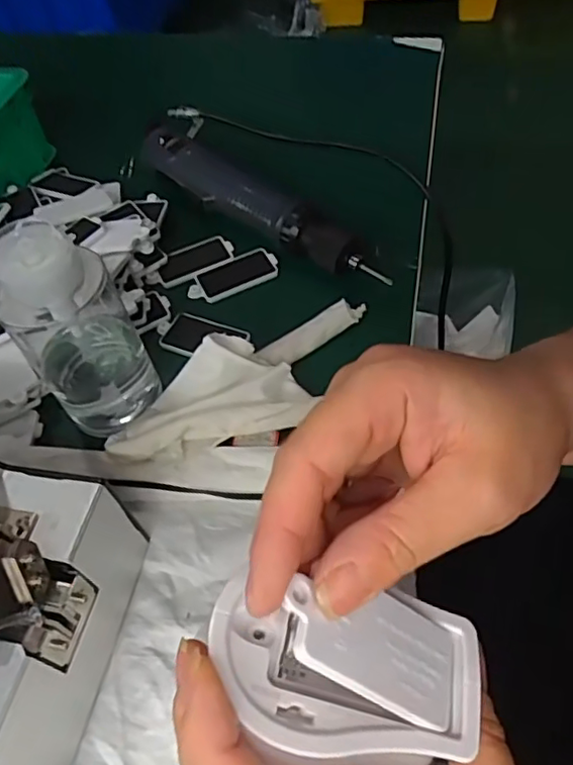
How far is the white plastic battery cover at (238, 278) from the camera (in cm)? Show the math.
Opposite edges: (187, 295), (277, 258)
Physical size parallel to the image plane ~ 7.5 cm
Size in pixels = sqrt((277 - 187)**2 + (295 - 258)**2) = 97 px
Focal length ~ 610 px
Depth = focal length * physical size / size in pixels = 610 * 7.5 / 97 = 47.2 cm
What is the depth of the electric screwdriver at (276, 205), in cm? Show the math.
Opposite edges: (143, 141), (392, 280)
Physical size parallel to the image plane ~ 23.0 cm
Size in pixels = sqrt((392 - 143)**2 + (280 - 141)**2) = 285 px
Depth = focal length * physical size / size in pixels = 610 * 23.0 / 285 = 49.2 cm
